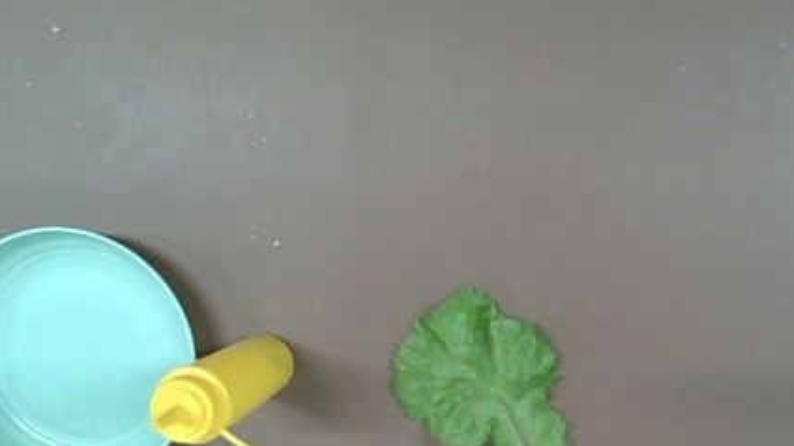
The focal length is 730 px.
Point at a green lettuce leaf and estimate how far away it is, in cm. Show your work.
Position in the image: (480, 375)
Edges: (409, 333), (566, 436)
Apparent size = sqrt((566 - 409)**2 + (436 - 333)**2) = 188 px
True size ~ 14.4 cm
Depth = focal length * true size / apparent size = 730 * 14.4 / 188 = 55.9 cm
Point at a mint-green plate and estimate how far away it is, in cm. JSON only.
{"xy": [55, 347], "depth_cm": 56.6}
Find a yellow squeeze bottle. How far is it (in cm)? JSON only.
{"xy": [221, 388], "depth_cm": 41.8}
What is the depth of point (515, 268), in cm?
54.8
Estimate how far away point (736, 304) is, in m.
0.545
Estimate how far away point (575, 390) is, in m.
0.561
